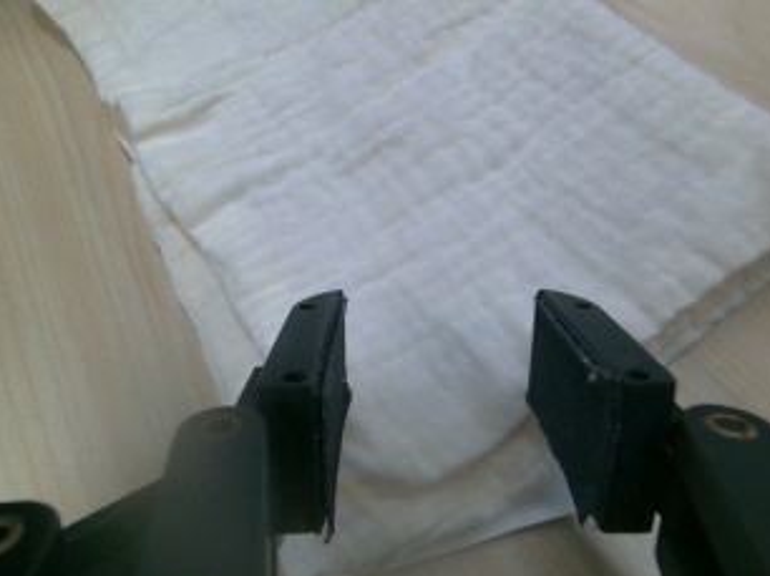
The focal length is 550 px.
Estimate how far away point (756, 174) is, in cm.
13.6
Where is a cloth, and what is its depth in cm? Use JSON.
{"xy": [464, 162], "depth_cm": 15.4}
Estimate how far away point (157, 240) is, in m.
0.162
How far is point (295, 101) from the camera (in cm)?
17.7
